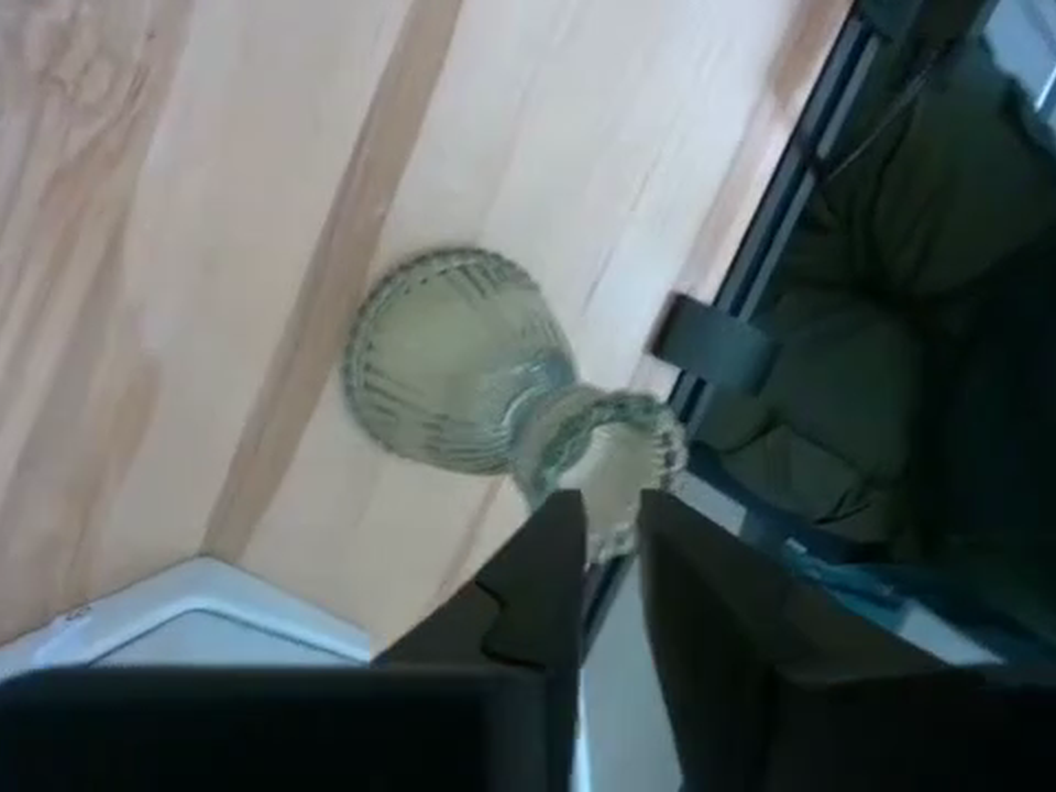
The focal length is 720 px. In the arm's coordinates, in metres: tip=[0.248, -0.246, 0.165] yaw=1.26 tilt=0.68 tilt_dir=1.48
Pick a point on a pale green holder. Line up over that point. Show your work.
Pale green holder: pixel (465, 394)
Where the gripper would land: (313, 394)
Error right in the image ≈ 0.025 m
Error up in the image ≈ 0.005 m
Image right, in the arm's axes = (cos(yaw), sin(yaw)) = (cos(1.26), sin(1.26)) = (0.306, 0.952)
Image up, in the arm's axes = (-sin(yaw), cos(yaw)) = (-0.952, 0.306)
Move = error right * image right + error up * image up = 0.025 * (0.306, 0.952) + 0.005 * (-0.952, 0.306) = (0.003, 0.025) m
New position = tip + move = (0.248, -0.246) + (0.003, 0.025) = (0.251, -0.221) m
Distance to move = sqrt(0.003^2 + 0.025^2) = 0.025 m
Lined up already (within 0.02 m)? 0.025 >= 0.02, so no
